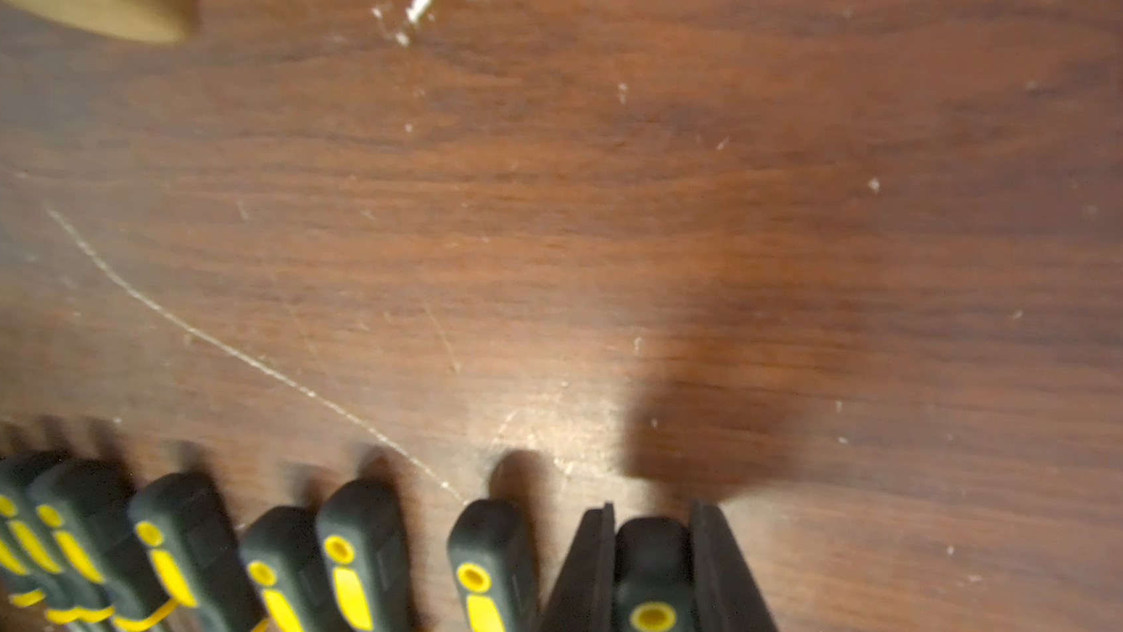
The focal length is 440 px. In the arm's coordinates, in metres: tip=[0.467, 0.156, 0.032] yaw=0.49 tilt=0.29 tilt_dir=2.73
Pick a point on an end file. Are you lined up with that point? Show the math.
End file: pixel (652, 605)
Spot straight below the gripper: (652, 540)
Gap right in the picture: about 0.002 m
Gap up in the picture: about 0.004 m
Picture right, in the arm's axes = (cos(yaw), sin(yaw)) = (cos(0.49), sin(0.49)) = (0.882, 0.471)
Picture up, in the arm's axes = (-sin(yaw), cos(yaw)) = (-0.471, 0.882)
Move = gap right * picture right + gap up * picture up = 0.002 * (0.882, 0.471) + 0.004 * (-0.471, 0.882) = (0.000, 0.004) m
Target = tip + move = (0.467, 0.156) + (0.000, 0.004) = (0.467, 0.160) m
Length of the move = sqrt(0.000^2 + 0.004^2) = 0.004 m
Lined up (within 0.02 m)? 0.004 < 0.02, so yes
